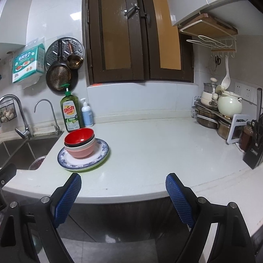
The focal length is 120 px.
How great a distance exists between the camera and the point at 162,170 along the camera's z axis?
401mm

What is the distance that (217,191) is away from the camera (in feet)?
0.950

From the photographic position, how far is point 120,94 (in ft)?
2.472

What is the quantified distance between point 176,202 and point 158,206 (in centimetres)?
33.7

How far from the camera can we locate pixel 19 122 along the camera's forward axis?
0.723 m

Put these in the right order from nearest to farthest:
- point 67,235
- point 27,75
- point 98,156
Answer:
1. point 98,156
2. point 27,75
3. point 67,235

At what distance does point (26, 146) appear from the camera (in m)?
0.654

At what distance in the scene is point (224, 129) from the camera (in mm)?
549

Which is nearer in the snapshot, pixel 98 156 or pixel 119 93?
pixel 98 156

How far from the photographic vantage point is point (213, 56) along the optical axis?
0.591 meters

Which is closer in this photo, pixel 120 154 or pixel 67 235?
pixel 120 154

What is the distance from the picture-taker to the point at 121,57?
703 millimetres

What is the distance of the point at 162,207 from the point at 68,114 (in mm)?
650

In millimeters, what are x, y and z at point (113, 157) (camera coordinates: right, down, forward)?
(-70, 101, 477)

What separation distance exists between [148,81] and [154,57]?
0.566 feet

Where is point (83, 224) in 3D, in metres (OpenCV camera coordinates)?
(-0.221, 0.440, 0.436)

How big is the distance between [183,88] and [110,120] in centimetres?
54.5
